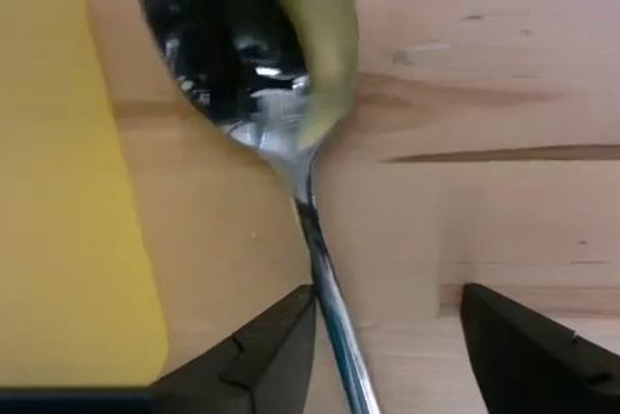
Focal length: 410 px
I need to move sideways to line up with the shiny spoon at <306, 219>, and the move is 2 cm to the left.
